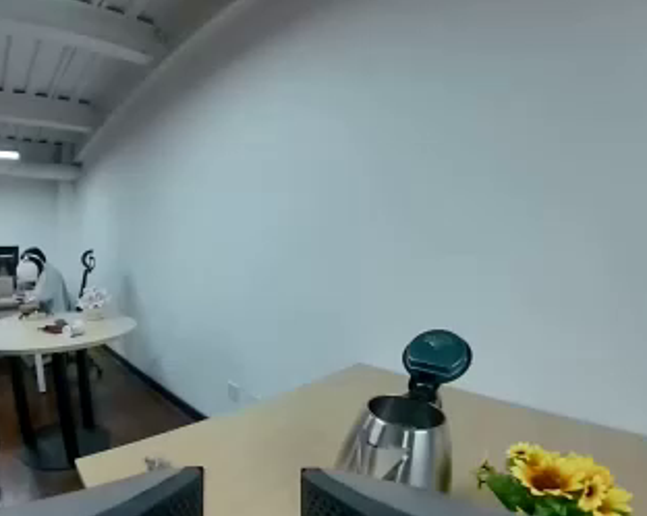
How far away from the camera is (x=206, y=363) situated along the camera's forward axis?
1.790m

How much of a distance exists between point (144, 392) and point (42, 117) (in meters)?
3.352

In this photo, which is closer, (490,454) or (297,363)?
(490,454)

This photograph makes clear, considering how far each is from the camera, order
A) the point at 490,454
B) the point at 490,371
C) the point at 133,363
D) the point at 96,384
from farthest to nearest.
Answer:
the point at 133,363 → the point at 96,384 → the point at 490,371 → the point at 490,454

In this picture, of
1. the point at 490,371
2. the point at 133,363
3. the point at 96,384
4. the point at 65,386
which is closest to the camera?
the point at 490,371

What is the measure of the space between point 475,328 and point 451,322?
81 millimetres

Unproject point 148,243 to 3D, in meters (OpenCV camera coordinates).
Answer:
(-1.397, -0.160, 2.286)

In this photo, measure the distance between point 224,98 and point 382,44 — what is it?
38.86 inches

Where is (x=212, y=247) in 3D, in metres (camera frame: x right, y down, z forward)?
(-0.644, -0.075, 1.770)

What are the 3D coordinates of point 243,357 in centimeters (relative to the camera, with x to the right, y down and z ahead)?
(-42.0, 53.3, 158.0)

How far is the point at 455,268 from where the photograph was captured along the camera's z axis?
3.336 ft

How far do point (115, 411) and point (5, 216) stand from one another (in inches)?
160.78

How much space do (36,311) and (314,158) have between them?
6.179 feet

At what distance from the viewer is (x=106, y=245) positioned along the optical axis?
9.623 ft

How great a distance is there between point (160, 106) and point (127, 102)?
660mm

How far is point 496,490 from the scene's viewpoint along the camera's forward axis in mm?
324

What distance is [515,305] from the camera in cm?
90.3

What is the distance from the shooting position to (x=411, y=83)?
3.666 feet

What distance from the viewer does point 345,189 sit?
1274 millimetres

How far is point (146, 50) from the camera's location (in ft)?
6.657

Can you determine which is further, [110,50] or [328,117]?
[110,50]

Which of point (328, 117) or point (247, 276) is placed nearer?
point (328, 117)

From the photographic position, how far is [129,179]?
256.2 centimetres
